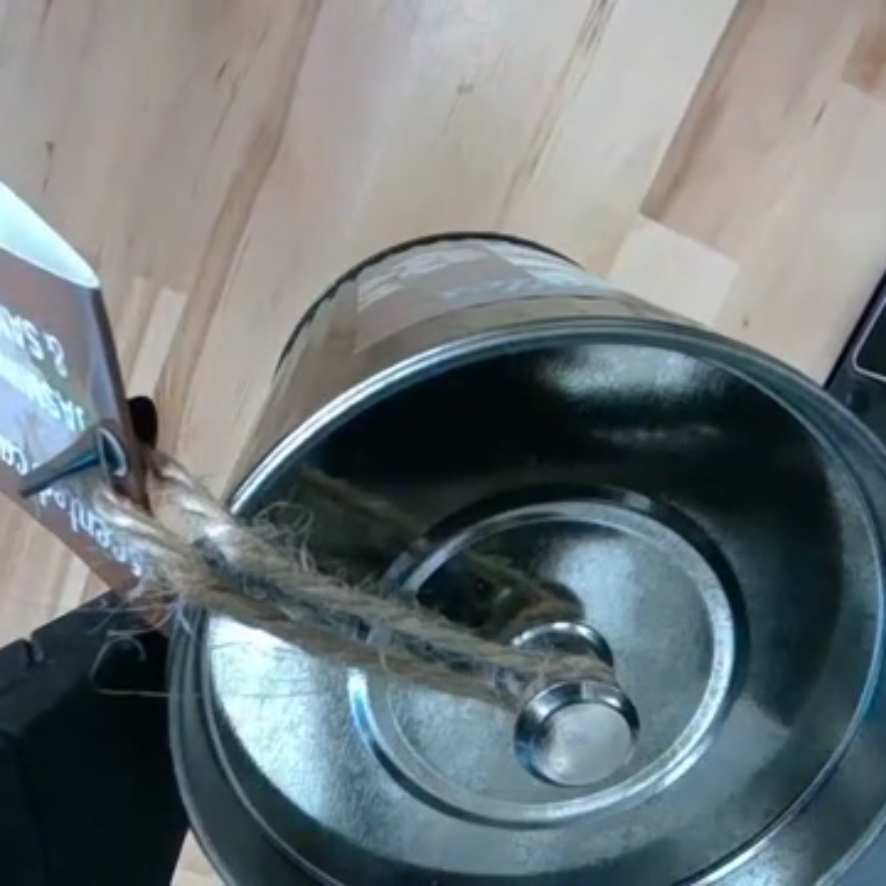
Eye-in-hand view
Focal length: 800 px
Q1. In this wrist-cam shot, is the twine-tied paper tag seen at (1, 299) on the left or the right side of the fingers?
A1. Left.

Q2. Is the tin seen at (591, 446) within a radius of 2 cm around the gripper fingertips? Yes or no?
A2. No.

